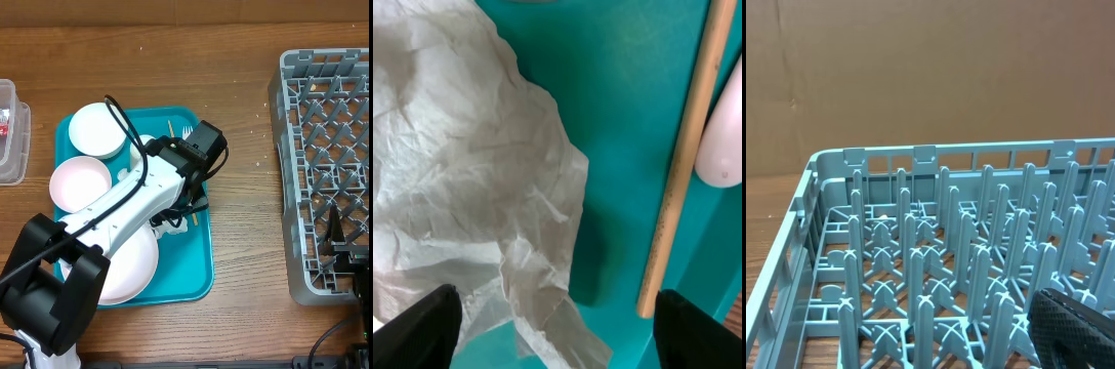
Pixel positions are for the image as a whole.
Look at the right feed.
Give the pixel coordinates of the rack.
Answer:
[958, 236]

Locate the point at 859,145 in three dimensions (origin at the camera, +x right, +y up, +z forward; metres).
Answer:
(-0.131, 0.072, 0.598)

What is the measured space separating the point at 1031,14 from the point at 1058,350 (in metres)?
0.566

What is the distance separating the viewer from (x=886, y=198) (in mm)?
462

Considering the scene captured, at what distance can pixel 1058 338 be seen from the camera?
8.9 centimetres

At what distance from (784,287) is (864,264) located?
0.144m

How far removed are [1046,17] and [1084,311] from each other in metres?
0.571

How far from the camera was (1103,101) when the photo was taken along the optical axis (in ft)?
2.083

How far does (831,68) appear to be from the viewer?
0.530 meters

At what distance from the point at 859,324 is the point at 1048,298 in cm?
23.3

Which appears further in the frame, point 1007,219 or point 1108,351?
point 1007,219

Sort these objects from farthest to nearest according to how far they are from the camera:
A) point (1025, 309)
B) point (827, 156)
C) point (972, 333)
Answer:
point (827, 156)
point (1025, 309)
point (972, 333)

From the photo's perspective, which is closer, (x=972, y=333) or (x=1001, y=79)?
(x=972, y=333)

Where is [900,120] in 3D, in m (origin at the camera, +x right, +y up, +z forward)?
(-0.055, 0.114, 0.589)

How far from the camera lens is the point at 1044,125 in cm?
63.7

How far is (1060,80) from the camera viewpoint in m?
0.605

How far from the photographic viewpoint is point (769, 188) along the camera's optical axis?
1.798ft

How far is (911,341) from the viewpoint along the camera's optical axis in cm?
28.9
